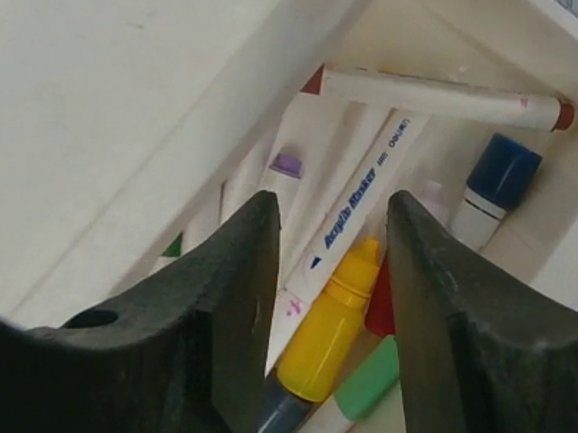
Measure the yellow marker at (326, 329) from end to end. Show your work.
Actual span ≈ 6.0 cm
Opposite edges: (297, 394), (368, 238)
Apparent span = sqrt((368 - 297)^2 + (394 - 238)^2) = 171 px
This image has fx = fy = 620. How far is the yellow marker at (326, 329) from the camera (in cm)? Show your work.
Depth = focal length * actual span / apparent span = 620 * 6.0 / 171 = 21.8 cm
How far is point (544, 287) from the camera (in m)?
0.177
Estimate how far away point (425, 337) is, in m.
0.084
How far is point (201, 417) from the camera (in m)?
0.067
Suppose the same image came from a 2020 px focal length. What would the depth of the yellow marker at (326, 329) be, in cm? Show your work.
Depth = focal length * actual span / apparent span = 2020 * 6.0 / 171 = 70.9 cm
